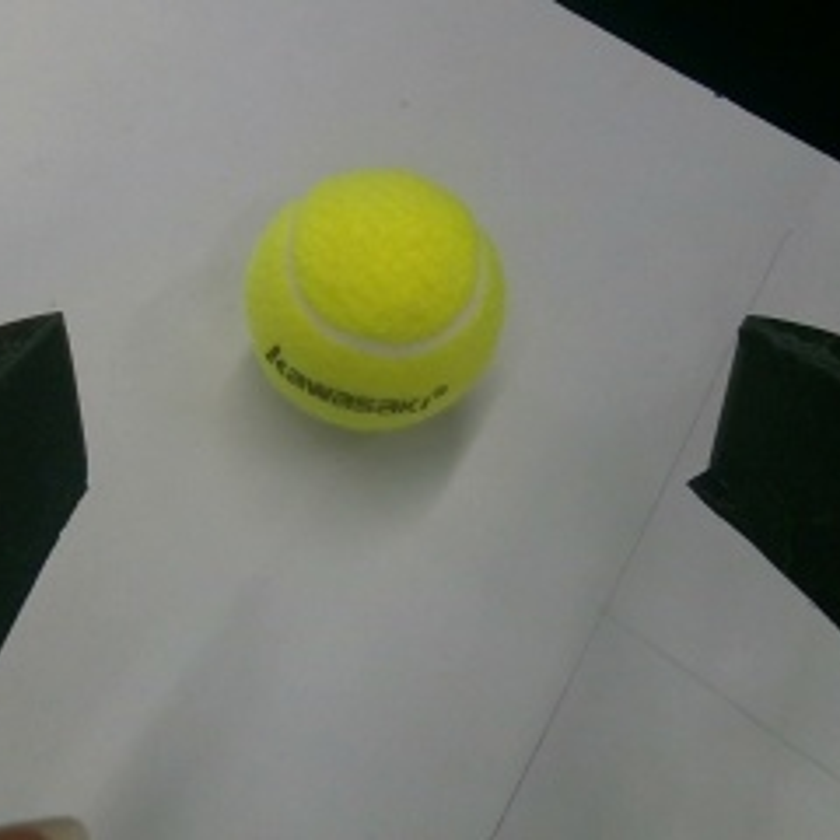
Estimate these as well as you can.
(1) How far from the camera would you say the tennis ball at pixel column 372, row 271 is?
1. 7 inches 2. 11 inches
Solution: 1
